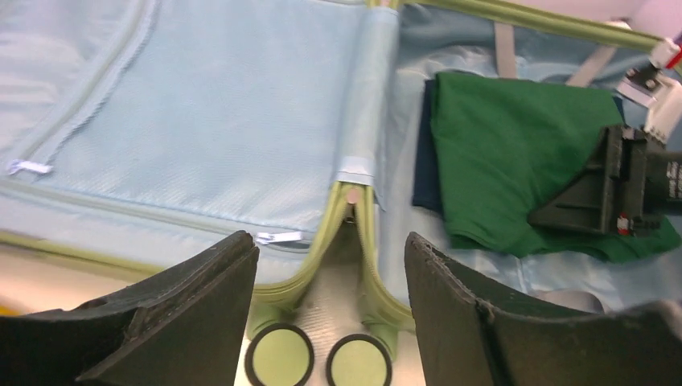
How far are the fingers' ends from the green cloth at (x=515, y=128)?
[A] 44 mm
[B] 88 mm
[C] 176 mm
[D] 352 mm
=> [D] 352 mm
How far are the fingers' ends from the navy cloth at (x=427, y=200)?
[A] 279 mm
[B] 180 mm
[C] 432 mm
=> [A] 279 mm
